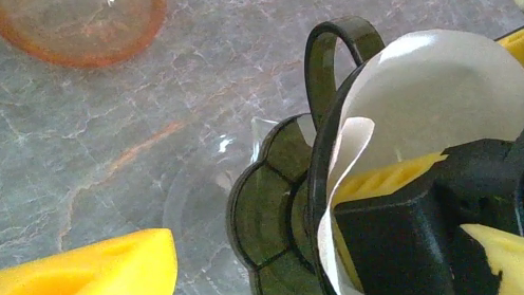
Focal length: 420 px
Q: Keeping the gripper still, would the dark green dripper located at [276, 231] need to go left to be in line with it? Yes or no?
A: No.
Q: Which vertical direction in the frame moves the gripper toward the white coffee filter located at [450, 93]?
A: Up.
Q: The camera is staying still. Which way should the white coffee filter located at [450, 93] move so it's centred from side to side in the photo?
A: Left.
Q: In this photo, which way must the white coffee filter located at [450, 93] travel vertically to reach the dark green dripper located at [276, 231]: up or down?
A: Down.
Q: If the gripper travels 96 mm the way it's pointing, do its fingertips stop short of the point level with the white coffee filter located at [450, 93]? Yes or no?
A: No.
